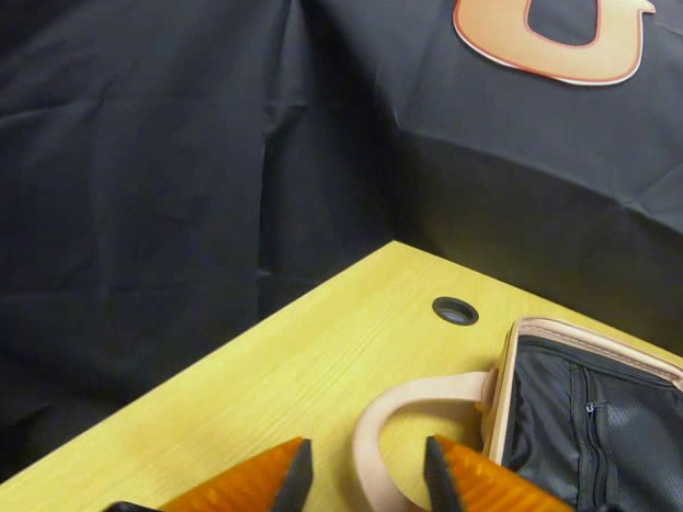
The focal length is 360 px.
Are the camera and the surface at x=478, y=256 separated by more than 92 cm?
no
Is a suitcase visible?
yes
